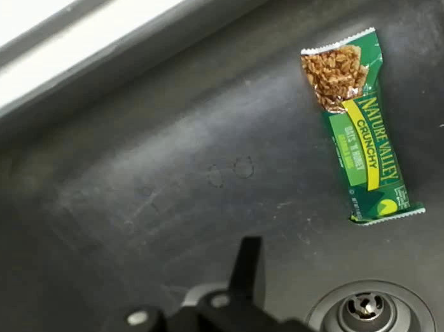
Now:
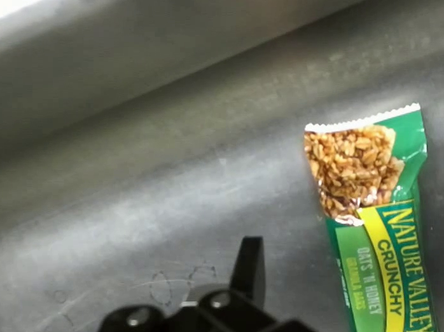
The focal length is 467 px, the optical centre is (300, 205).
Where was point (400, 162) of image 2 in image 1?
[366, 68]
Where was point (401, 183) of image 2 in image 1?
[368, 82]
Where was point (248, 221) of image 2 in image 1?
[269, 122]
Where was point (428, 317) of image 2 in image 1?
[393, 167]
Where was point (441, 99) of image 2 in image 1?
[389, 22]
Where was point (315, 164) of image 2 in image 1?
[310, 76]
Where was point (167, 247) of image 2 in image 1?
[216, 147]
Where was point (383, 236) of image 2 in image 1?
[360, 117]
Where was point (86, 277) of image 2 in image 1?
[163, 175]
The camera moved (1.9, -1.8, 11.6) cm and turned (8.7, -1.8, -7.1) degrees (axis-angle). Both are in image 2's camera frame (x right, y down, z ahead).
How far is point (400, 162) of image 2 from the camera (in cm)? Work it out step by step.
Match in image 1: (366, 68)
Lens distortion: small
Corrected for the turn = (366, 68) rotated by (-8.7, 1.8, 7.1) degrees = (390, 151)
Shift in y = 151 - 162 = -11 px
Pixels from centre = 151 - 205 = -54 px
Depth = (focal length × move down - pixels from centre × move ahead) / shift = (467 × (-1.8) - (-54) × 11.6) / (-11) = (-840.6 - (-626.4)) / (-11) = -214.2 / (-11) = 19.5 cm
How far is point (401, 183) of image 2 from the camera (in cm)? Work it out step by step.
Match in image 1: (368, 82)
Lens distortion: small
Corrected for the turn = (368, 82) rotated by (-8.7, 1.8, 7.1) degrees = (391, 165)
Shift in y = 165 - 183 = -18 px
Pixels from centre = 165 - 205 = -40 px
Depth = (focal length × move down - pixels from centre × move ahead) / shift = (467 × (-1.8) - (-40) × 11.6) / (-18) = (-840.6 - (-464)) / (-18) = -376.6 / (-18) = 20.9 cm
